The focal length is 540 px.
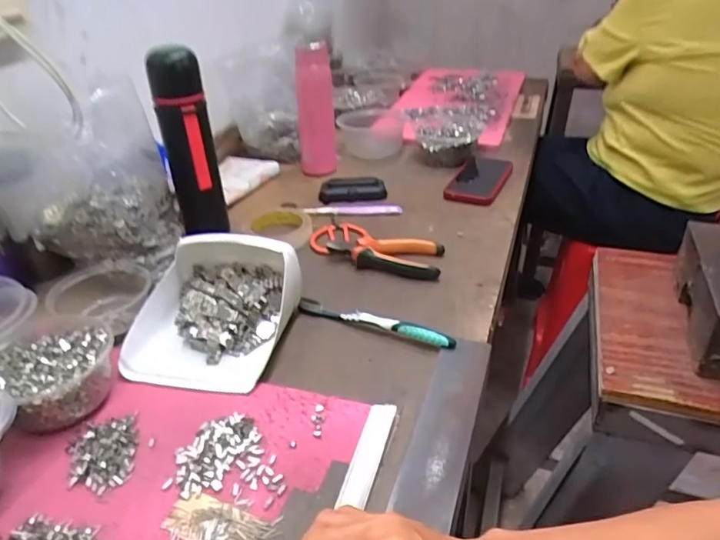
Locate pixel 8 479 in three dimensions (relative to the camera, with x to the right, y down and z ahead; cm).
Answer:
(-28.4, 16.9, 43.8)

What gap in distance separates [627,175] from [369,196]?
648 millimetres

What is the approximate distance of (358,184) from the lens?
878 mm

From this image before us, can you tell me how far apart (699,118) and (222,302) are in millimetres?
1035

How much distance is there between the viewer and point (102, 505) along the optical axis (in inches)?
16.50

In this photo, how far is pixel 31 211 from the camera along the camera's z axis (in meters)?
0.638

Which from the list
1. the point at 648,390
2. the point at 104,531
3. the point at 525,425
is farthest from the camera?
the point at 525,425

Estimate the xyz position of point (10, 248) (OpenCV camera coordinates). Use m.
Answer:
(-0.446, -0.028, 0.693)

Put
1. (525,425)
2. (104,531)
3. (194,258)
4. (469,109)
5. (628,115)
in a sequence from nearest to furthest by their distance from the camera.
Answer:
(104,531)
(194,258)
(525,425)
(628,115)
(469,109)

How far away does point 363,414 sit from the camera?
483mm

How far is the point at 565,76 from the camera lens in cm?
160.9

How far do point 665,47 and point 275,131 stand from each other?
76.8 centimetres

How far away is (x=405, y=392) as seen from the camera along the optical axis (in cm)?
51.8

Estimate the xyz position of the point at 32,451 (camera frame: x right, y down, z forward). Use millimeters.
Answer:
(-278, 154, 462)

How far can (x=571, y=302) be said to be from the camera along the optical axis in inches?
49.34

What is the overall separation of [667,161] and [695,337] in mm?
657

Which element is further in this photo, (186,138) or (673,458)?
(186,138)

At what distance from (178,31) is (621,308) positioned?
3.895 ft

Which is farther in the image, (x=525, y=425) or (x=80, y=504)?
(x=525, y=425)

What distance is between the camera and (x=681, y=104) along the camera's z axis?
108.8 cm

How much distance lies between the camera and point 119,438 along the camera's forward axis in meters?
0.465

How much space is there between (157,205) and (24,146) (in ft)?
0.497

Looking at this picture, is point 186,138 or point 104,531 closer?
point 104,531
